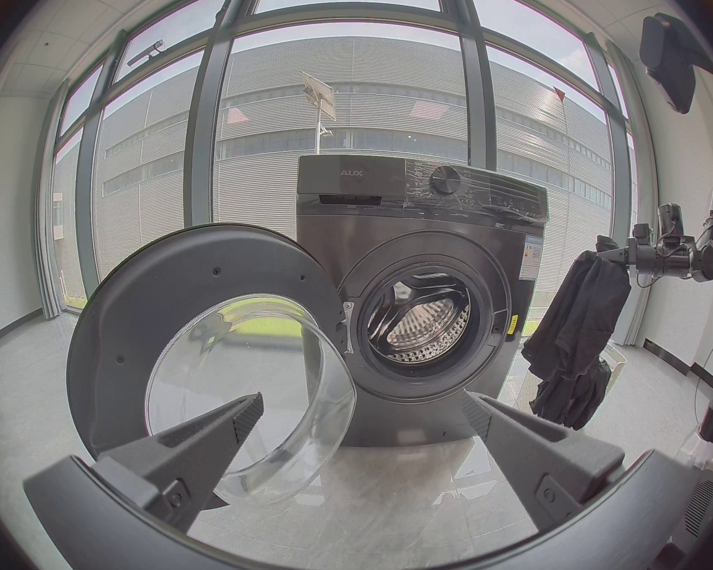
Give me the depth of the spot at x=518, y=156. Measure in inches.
The spot at x=518, y=156 sits about 34.9 inches away.
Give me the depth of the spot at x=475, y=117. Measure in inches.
The spot at x=475, y=117 sits about 32.0 inches away.
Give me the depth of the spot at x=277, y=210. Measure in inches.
The spot at x=277, y=210 sits about 41.1 inches away.
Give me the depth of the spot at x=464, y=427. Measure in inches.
The spot at x=464, y=427 sits about 22.6 inches away.
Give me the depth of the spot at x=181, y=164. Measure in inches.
The spot at x=181, y=164 sits about 34.2 inches away.
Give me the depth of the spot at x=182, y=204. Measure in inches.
The spot at x=182, y=204 sits about 36.9 inches away.
